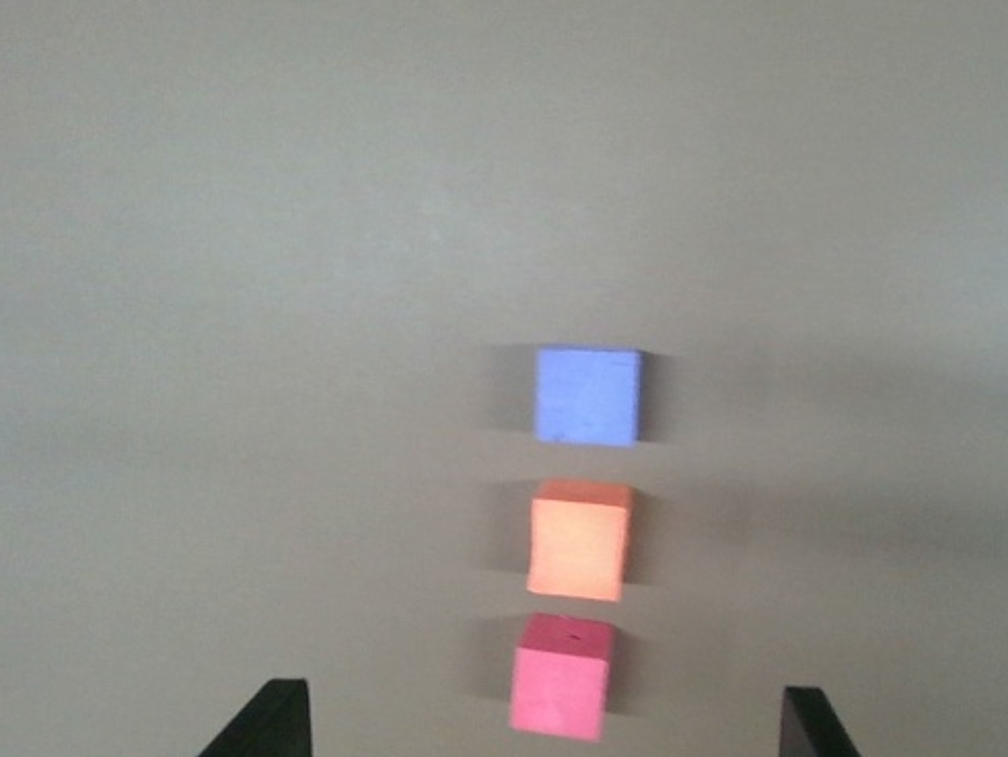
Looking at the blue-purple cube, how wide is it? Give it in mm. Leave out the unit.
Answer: 63
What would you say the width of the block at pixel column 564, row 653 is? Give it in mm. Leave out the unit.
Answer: 62
